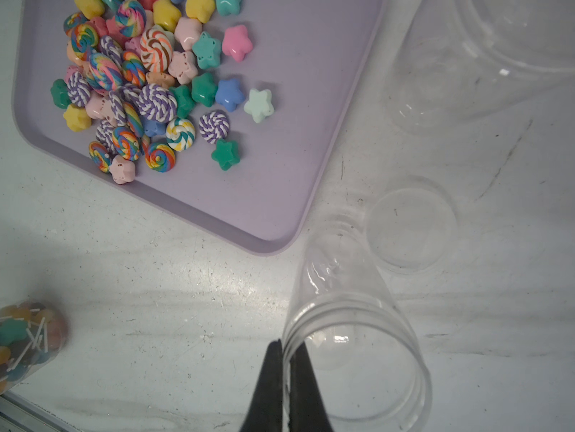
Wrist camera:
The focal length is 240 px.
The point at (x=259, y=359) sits 9.2 inches from the camera.
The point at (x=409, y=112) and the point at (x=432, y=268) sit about 4.5 inches from each other.
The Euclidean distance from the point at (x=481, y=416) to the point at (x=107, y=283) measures 14.5 inches.
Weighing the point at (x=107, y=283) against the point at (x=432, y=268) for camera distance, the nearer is the point at (x=432, y=268).
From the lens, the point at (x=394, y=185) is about 7.5 inches away.
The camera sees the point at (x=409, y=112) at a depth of 7.1 inches.
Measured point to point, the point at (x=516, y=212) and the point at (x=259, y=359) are 9.5 inches apart.
